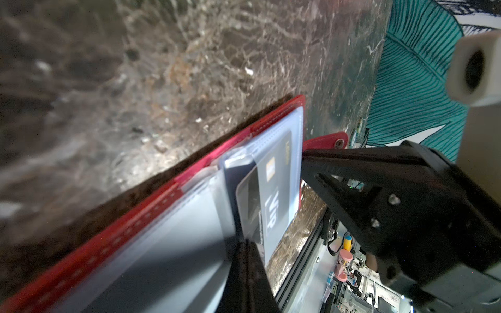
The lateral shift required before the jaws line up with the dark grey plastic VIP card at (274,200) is 1.9 cm right.
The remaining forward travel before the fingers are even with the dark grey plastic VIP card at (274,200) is 2.3 cm.
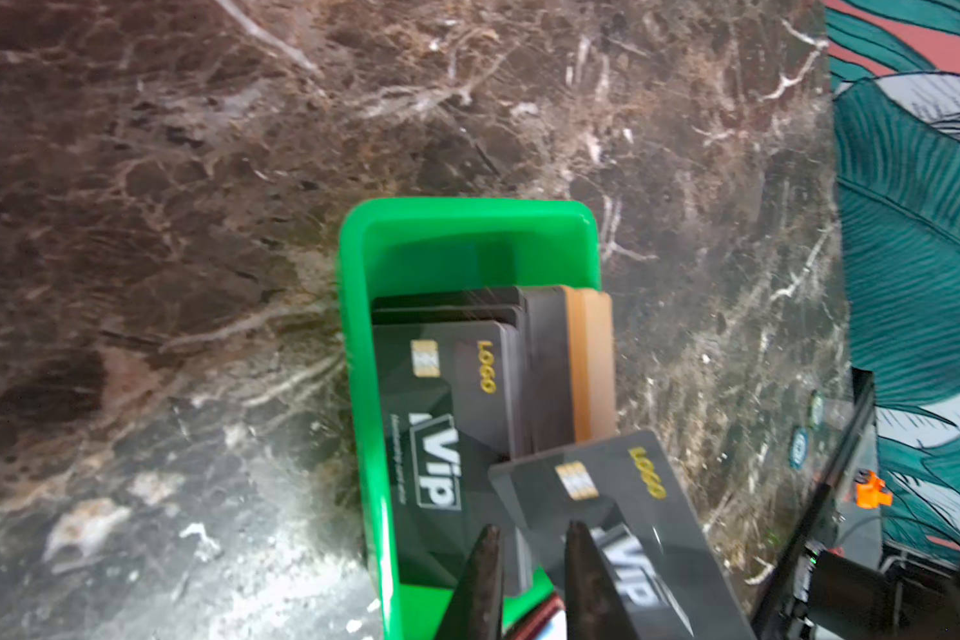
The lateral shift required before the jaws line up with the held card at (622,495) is 2.7 cm right.
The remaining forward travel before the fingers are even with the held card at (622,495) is 2.3 cm.
